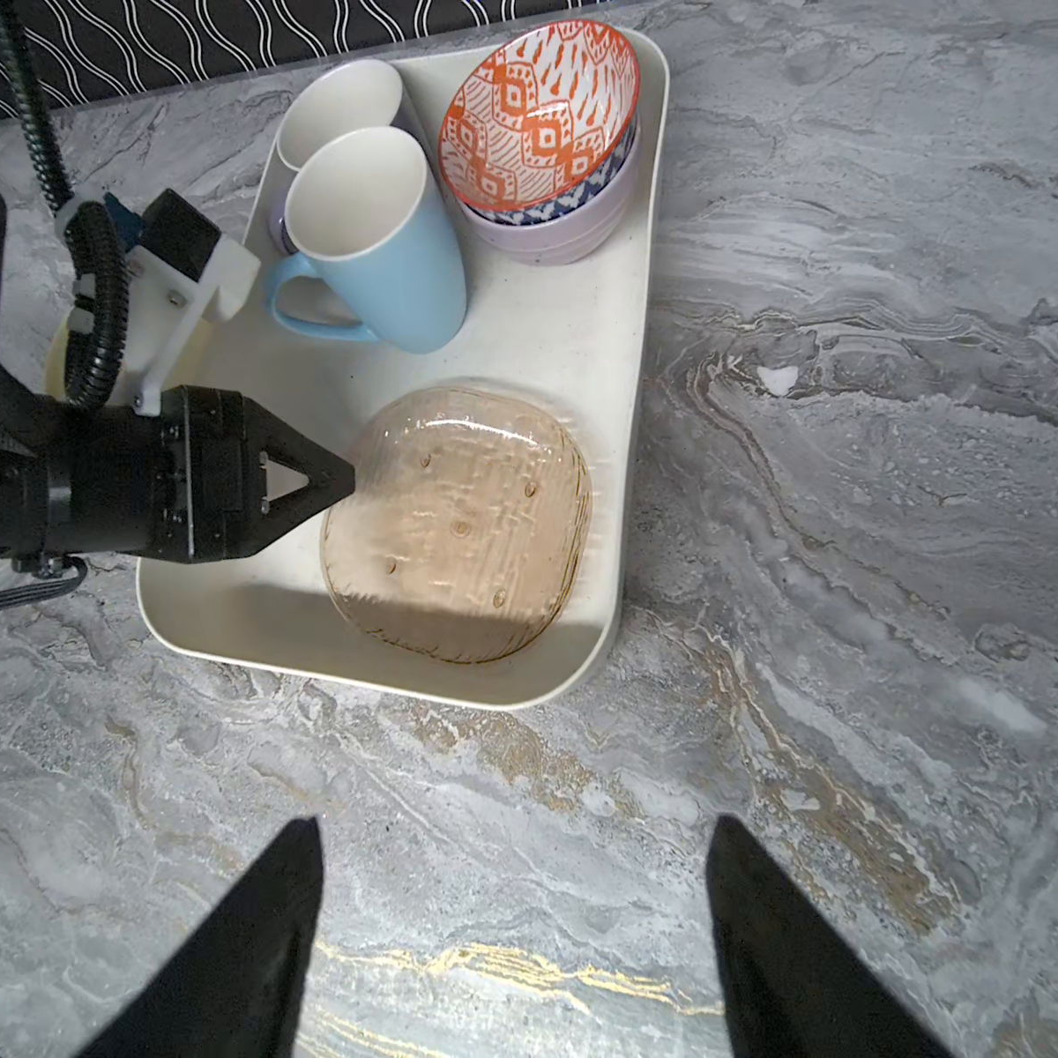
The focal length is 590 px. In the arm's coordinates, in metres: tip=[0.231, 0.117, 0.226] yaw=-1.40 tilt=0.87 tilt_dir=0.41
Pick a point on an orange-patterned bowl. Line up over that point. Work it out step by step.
Orange-patterned bowl: at (538, 110)
Spot straight below the gripper: (623, 786)
Gap right in the image ≈ -0.022 m
Gap up in the image ≈ 0.366 m
Image right, in the arm's axes = (cos(yaw), sin(yaw)) = (cos(-1.40), sin(-1.40)) = (0.170, -0.985)
Image up, in the arm's axes = (-sin(yaw), cos(yaw)) = (0.985, 0.170)
Move = gap right * image right + gap up * image up = -0.022 * (0.170, -0.985) + 0.366 * (0.985, 0.170) = (0.357, 0.084) m
Target = tip + move = (0.231, 0.117) + (0.357, 0.084) = (0.588, 0.201) m
Distance to move = sqrt(0.357^2 + 0.084^2) = 0.367 m
Lined up before moving (within 0.02 m)? 0.367 >= 0.02, so no
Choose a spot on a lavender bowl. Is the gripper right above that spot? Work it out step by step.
Lavender bowl: at (565, 238)
Spot straight below the gripper: (623, 786)
Gap right in the image ≈ -0.009 m
Gap up in the image ≈ 0.270 m
Image right, in the arm's axes = (cos(yaw), sin(yaw)) = (cos(-1.40), sin(-1.40)) = (0.170, -0.985)
Image up, in the arm's axes = (-sin(yaw), cos(yaw)) = (0.985, 0.170)
Move = gap right * image right + gap up * image up = -0.009 * (0.170, -0.985) + 0.270 * (0.985, 0.170) = (0.264, 0.055) m
Target = tip + move = (0.231, 0.117) + (0.264, 0.055) = (0.495, 0.172) m
Distance to move = sqrt(0.264^2 + 0.055^2) = 0.270 m
Lined up (within 0.02 m)? 0.270 >= 0.02, so no
